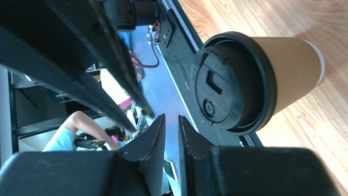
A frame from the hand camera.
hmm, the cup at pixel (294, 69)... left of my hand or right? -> right
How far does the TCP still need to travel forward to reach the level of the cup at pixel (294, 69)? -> 19mm
